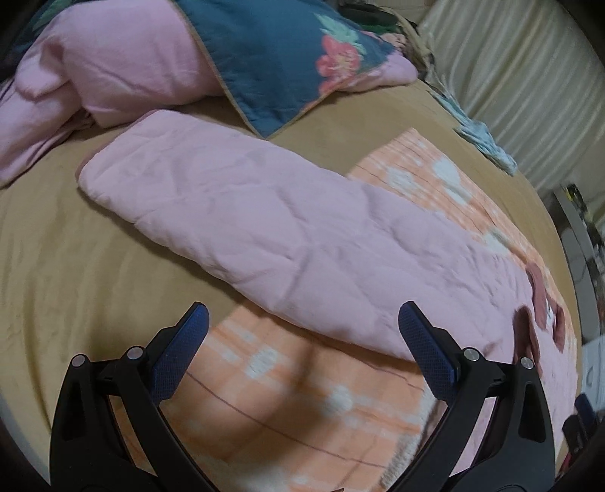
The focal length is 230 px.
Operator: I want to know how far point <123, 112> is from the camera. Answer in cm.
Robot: About 20.5 centimetres.
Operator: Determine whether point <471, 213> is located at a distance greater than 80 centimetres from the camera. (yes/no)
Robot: No.
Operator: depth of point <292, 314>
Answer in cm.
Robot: Roughly 15.5 centimetres from the viewpoint.
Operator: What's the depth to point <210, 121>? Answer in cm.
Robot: 27.9 centimetres, roughly.
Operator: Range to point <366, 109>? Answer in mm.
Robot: 445 millimetres or so.
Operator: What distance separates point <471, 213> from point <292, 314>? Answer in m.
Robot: Estimated: 0.379 metres.
